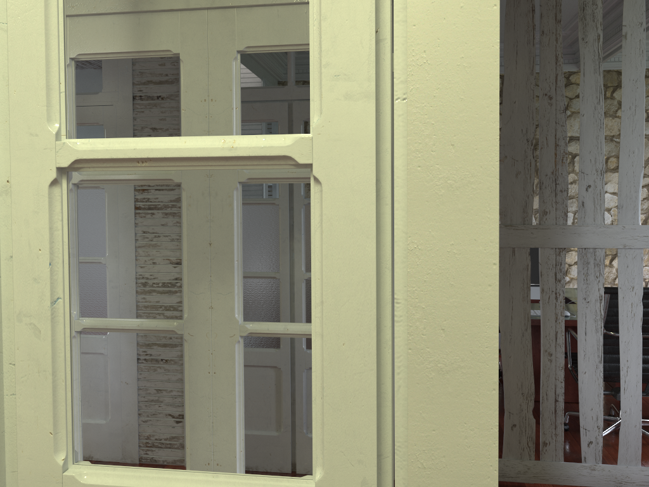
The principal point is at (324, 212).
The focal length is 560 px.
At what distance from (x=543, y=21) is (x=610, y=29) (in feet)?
7.04

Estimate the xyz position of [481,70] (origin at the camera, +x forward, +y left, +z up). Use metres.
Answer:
(0.61, -0.17, 0.15)

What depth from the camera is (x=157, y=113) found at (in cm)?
320

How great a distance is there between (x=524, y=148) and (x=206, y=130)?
6.35ft

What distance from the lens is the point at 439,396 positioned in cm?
63

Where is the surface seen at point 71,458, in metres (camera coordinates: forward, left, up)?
(0.76, 0.34, -0.33)

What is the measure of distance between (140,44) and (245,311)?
73.9 inches

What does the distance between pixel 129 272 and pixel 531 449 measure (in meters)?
2.42

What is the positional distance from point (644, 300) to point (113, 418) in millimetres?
3149

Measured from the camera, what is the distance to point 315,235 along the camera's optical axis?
2.28 feet

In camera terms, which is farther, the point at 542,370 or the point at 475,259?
the point at 542,370

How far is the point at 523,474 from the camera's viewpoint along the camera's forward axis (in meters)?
2.98

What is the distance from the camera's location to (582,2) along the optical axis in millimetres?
2879

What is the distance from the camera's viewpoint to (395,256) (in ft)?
2.21

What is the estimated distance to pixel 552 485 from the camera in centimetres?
300

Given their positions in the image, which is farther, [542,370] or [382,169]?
[542,370]

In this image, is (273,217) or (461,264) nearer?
(461,264)

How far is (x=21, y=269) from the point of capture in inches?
29.2

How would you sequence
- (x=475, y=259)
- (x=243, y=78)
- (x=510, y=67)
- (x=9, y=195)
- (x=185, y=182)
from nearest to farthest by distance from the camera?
(x=475, y=259) < (x=9, y=195) < (x=185, y=182) < (x=510, y=67) < (x=243, y=78)

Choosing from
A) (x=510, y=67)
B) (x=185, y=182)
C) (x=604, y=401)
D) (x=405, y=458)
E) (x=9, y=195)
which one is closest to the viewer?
(x=405, y=458)

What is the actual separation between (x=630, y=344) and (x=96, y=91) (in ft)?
10.6

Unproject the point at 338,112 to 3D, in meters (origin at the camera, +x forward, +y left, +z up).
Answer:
(0.68, -0.02, 0.12)

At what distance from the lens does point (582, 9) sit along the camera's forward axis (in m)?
2.88
